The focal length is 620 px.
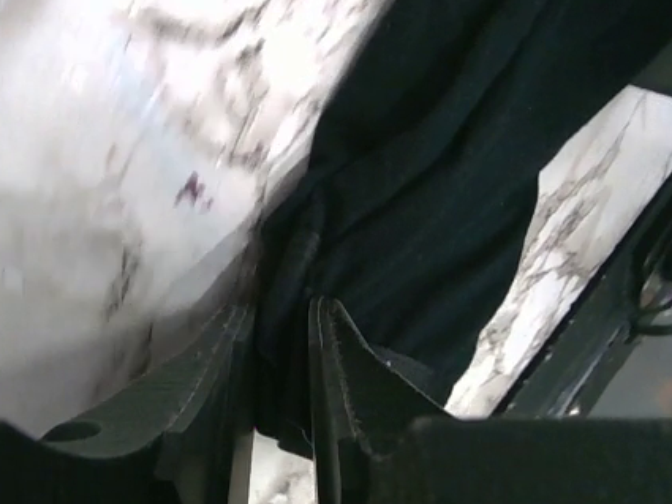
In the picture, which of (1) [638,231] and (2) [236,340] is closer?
(2) [236,340]

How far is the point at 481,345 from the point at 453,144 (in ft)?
0.40

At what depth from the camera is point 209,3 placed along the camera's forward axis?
0.382 feet

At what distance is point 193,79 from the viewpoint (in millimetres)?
120

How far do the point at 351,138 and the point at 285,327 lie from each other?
0.05 metres

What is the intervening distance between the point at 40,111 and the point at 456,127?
0.11 m

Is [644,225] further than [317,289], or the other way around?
[644,225]

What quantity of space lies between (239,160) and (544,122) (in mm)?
118

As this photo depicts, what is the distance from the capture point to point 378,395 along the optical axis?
0.287 feet

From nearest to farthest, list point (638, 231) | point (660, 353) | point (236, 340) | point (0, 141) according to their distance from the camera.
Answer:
point (0, 141), point (236, 340), point (638, 231), point (660, 353)

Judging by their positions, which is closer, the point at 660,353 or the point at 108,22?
the point at 108,22

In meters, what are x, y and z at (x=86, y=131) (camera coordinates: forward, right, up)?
(0.108, -0.044, 0.021)

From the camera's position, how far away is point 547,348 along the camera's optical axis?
0.34m

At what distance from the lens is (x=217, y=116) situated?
0.13m

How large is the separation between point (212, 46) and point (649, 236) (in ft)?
1.15

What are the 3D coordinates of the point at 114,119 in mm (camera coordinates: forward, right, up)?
(111, -40, 24)

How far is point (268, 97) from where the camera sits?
13.5 centimetres

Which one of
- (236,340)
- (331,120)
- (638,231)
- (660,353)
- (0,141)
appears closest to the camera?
(0,141)

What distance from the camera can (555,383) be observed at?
0.36 m

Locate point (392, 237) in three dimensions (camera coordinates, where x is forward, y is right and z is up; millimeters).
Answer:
(166, 15, 4)

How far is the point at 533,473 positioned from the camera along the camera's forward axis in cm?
3.3

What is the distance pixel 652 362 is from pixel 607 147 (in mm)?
307

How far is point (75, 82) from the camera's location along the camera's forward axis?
103 millimetres
